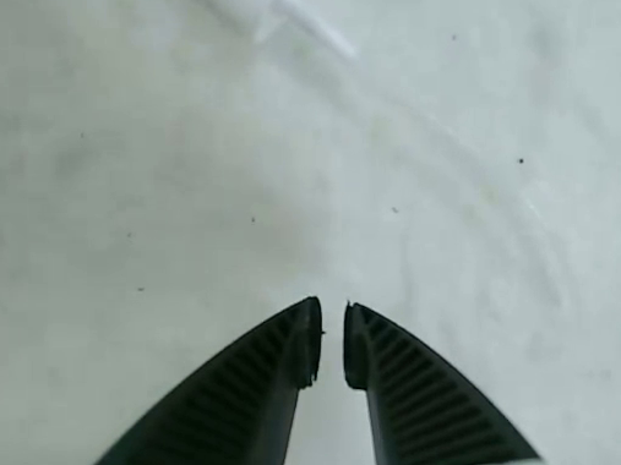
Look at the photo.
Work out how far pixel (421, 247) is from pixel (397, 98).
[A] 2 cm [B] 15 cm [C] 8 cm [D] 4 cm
[D]
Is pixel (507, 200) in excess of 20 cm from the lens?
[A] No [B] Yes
[A]
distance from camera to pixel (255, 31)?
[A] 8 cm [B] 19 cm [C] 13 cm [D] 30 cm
[C]
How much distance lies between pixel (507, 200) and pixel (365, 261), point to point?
4 cm.
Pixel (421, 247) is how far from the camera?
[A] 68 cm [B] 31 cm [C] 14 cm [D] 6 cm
[C]
